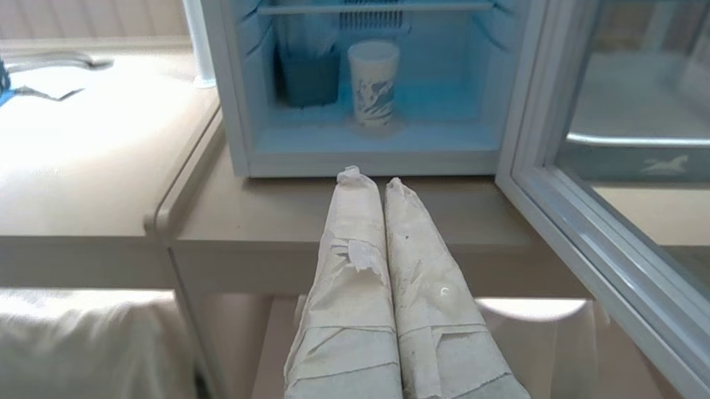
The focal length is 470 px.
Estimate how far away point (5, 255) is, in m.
0.596
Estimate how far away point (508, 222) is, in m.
0.567
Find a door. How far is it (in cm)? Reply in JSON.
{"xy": [597, 204], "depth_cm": 46.4}
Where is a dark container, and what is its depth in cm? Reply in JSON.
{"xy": [309, 78], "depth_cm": 67.4}
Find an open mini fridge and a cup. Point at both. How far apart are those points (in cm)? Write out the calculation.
Open mini fridge: pixel (230, 112), depth: about 57.2 cm
Cup: pixel (372, 82), depth: about 60.5 cm
Offset in the image plane: about 18.1 cm
Depth offset = 60.5 - 57.2 = 3.3 cm
Total distance = sqrt(offset in the image plane^2 + depth offset^2) = sqrt(18.1^2 + 3.3^2) = 18.4 cm
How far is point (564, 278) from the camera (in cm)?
57.3
